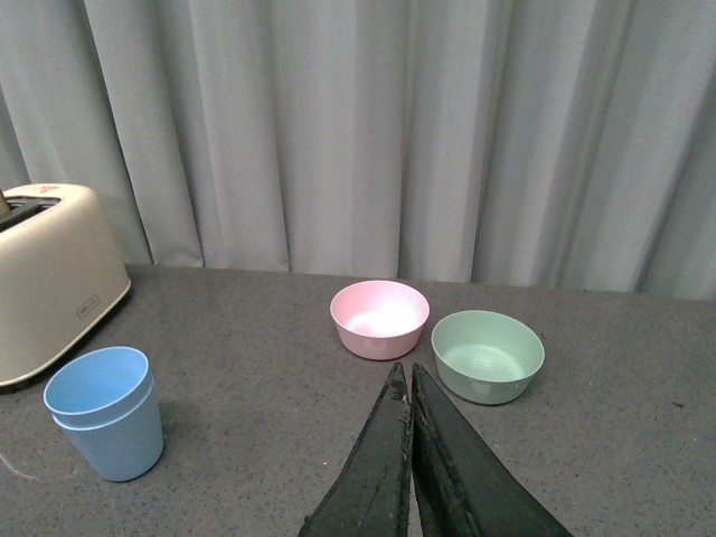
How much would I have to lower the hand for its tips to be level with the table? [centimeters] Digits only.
28.1
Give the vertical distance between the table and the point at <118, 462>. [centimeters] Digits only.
3.3
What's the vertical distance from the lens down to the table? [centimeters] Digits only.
35.0
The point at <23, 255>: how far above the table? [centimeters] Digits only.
13.5
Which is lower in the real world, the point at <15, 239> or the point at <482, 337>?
point at <482, 337>
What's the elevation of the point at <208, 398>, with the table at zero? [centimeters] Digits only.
0.0
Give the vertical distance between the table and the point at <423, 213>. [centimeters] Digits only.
9.8
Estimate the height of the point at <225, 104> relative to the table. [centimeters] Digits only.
25.6
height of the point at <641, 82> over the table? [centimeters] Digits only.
27.9
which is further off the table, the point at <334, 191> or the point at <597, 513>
point at <334, 191>
